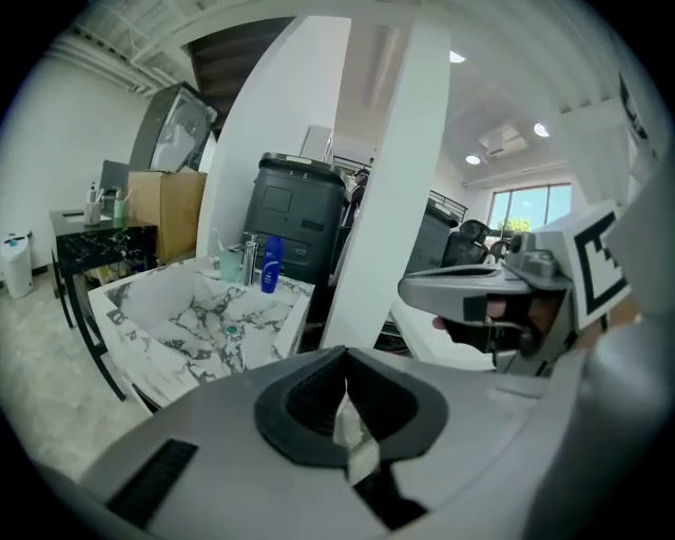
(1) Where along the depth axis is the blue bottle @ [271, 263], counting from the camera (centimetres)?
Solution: 45.7 centimetres
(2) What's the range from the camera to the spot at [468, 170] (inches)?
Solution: 159.8 inches
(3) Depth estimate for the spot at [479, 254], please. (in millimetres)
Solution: 1151 millimetres
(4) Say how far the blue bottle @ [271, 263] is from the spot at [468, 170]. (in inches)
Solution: 266.5 inches
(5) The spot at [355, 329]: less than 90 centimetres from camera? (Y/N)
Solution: Y
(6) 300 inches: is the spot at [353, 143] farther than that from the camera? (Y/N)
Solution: N
